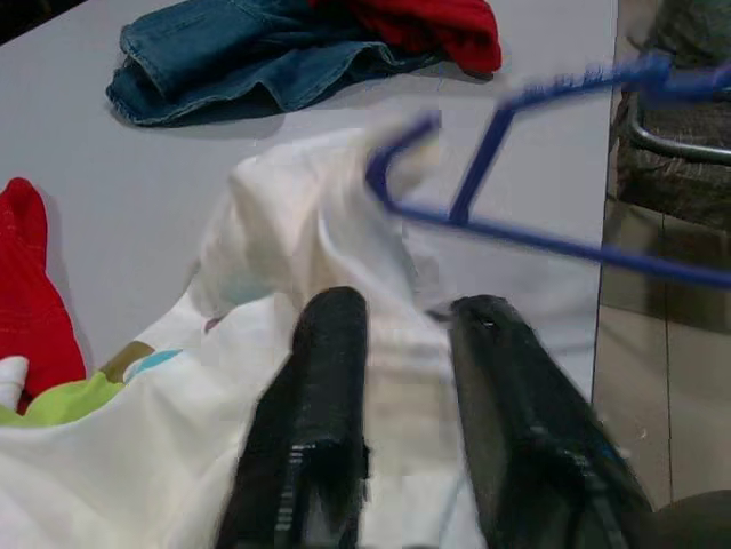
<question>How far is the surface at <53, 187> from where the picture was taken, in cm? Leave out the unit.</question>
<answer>37.3</answer>
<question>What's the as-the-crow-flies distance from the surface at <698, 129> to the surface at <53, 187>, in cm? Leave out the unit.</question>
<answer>95.4</answer>
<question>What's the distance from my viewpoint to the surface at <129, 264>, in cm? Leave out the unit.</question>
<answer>30.7</answer>
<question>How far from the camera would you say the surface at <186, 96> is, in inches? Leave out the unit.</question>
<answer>16.4</answer>
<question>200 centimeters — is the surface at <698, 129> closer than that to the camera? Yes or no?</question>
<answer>yes</answer>
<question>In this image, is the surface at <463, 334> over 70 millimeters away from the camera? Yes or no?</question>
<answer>yes</answer>
